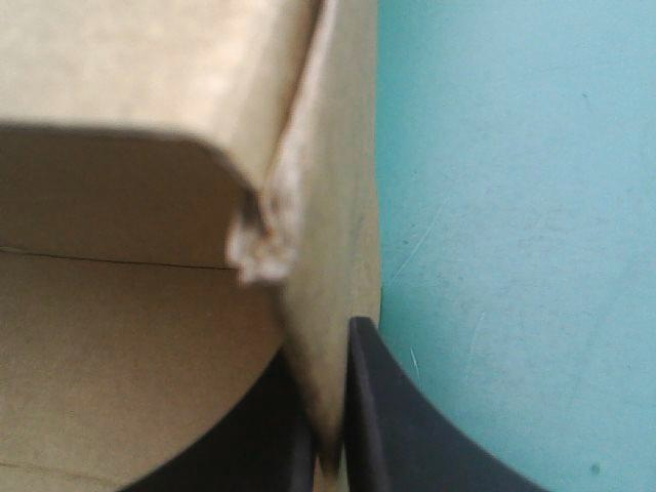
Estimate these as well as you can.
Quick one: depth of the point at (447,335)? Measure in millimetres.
About 221 millimeters.
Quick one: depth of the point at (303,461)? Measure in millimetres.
About 66 millimeters.
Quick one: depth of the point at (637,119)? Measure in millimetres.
About 239 millimeters.
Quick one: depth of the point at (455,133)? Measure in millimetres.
About 261 millimeters.
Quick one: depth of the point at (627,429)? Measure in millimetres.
About 191 millimeters.
